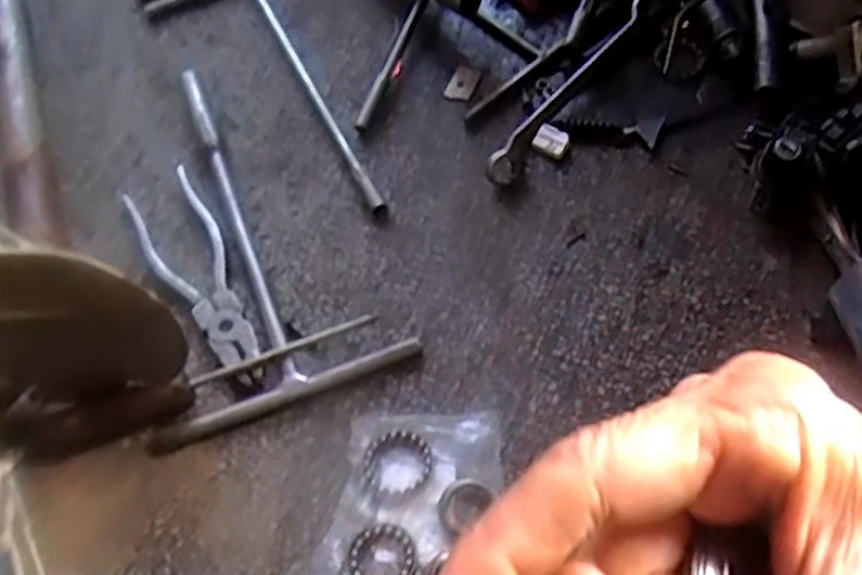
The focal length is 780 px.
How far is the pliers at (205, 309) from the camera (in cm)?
56.7
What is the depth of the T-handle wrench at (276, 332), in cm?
57.9
